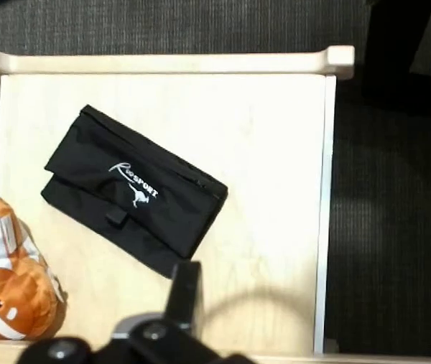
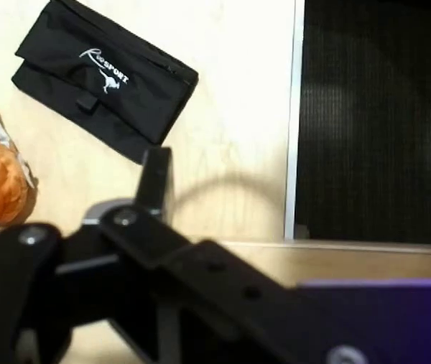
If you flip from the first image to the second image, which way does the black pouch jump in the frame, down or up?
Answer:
Up
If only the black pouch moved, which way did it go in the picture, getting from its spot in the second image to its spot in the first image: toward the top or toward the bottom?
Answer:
Toward the bottom
